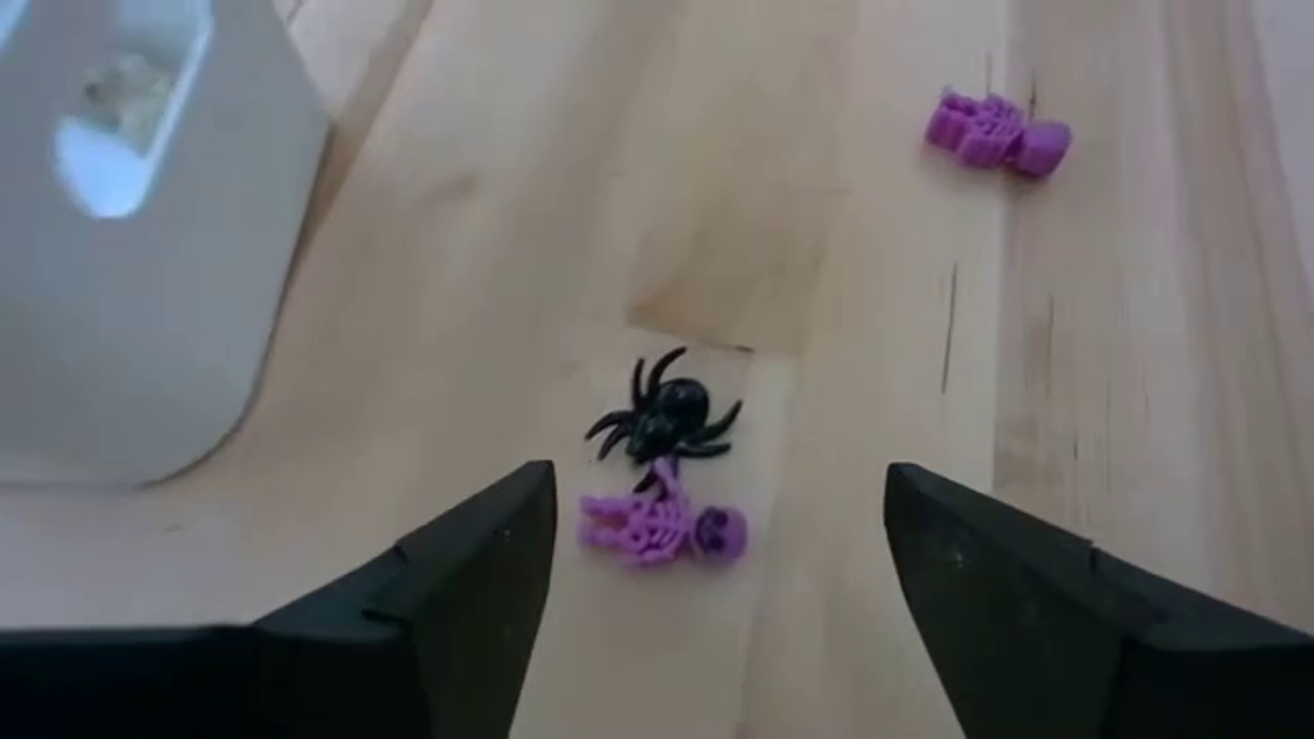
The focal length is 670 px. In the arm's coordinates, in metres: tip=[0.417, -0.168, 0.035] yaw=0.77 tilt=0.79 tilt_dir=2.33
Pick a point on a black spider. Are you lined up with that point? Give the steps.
Black spider: at (666, 419)
Where the gripper would land if lowered vertically: (713, 525)
Error right in the image ≈ -0.009 m
Error up in the image ≈ 0.024 m
Image right, in the arm's axes = (cos(yaw), sin(yaw)) = (cos(0.77), sin(0.77)) = (0.718, 0.696)
Image up, in the arm's axes = (-sin(yaw), cos(yaw)) = (-0.696, 0.718)
Move = error right × image right + error up × image up = -0.009 × (0.718, 0.696) + 0.024 × (-0.696, 0.718) = (-0.023, 0.011) m
Target = tip + move = (0.417, -0.168) + (-0.023, 0.011) = (0.394, -0.157) m
Length of the move = √((-0.023)² + 0.011²) = 0.025 m
Lined up (within 0.02 m)? 0.025 ≥ 0.02, so no
